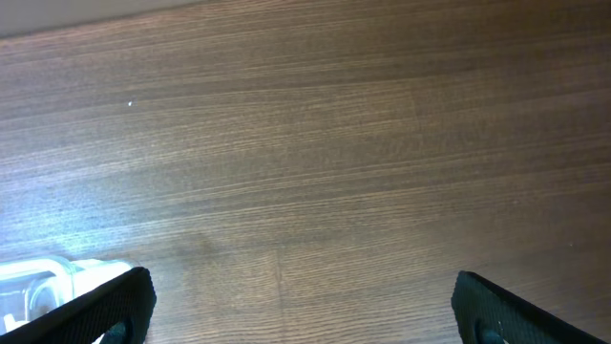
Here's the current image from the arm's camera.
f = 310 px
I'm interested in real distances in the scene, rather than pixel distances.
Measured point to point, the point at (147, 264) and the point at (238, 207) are 10.3 cm apart.
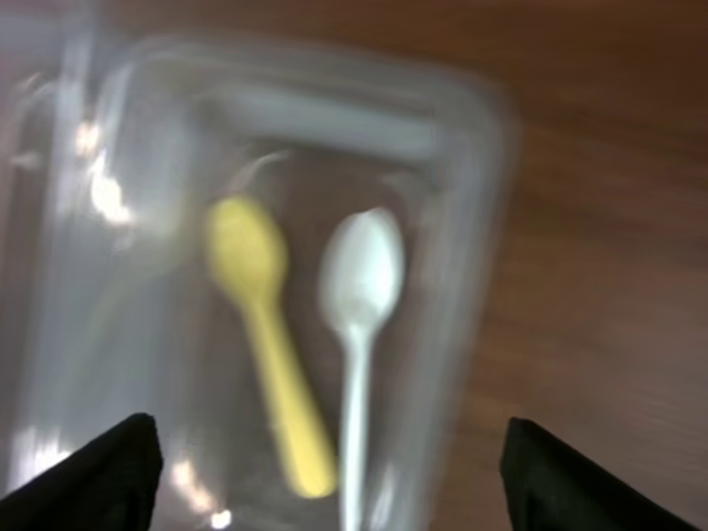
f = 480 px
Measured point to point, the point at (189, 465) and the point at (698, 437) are 25.9 cm apart.
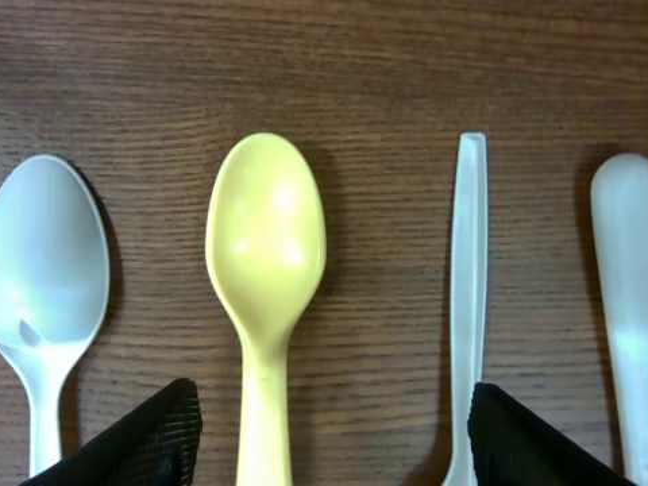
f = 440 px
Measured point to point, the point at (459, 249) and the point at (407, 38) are 6.5 cm apart.
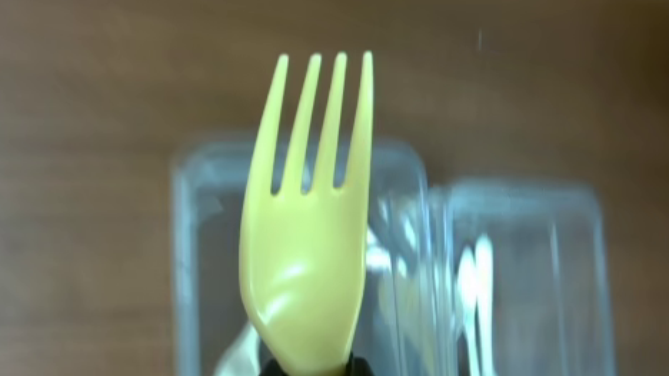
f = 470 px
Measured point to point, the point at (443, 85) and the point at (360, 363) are 35.0 cm apart.
